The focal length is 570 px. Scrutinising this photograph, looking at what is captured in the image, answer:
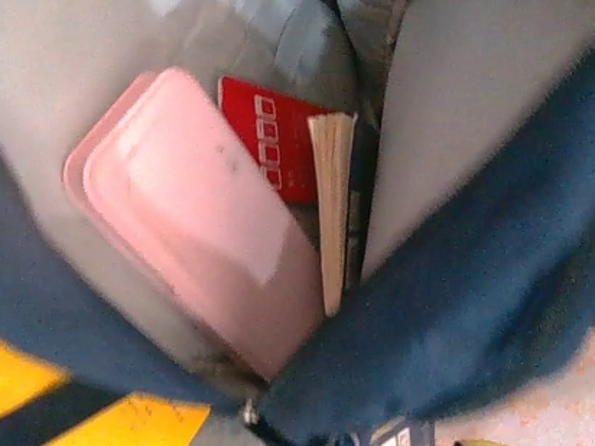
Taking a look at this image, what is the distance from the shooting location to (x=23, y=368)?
0.870 ft

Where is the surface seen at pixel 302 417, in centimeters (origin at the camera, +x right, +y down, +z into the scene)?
(0.2, 8.9, 25.6)

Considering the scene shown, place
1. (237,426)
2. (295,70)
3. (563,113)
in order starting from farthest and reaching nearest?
1. (237,426)
2. (295,70)
3. (563,113)

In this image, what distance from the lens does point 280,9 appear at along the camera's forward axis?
0.364 meters

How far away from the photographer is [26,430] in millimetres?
261

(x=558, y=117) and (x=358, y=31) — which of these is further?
(x=358, y=31)

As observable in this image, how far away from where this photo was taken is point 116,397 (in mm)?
304

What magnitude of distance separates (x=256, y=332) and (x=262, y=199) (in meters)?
0.073

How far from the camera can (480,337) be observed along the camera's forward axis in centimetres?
19.7

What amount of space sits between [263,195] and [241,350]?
0.084 meters

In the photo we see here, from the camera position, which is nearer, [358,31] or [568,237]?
[568,237]

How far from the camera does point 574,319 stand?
0.187 meters

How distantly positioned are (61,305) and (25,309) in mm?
13

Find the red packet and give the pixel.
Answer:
[275,152]

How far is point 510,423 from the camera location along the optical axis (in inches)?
28.24

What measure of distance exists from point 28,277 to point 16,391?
0.103 meters

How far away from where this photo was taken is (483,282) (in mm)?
187

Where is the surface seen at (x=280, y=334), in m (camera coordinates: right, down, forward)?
(-0.010, 0.064, 0.323)

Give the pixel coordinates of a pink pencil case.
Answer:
[208, 224]

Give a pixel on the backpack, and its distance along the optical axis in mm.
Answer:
(510,274), 185 mm
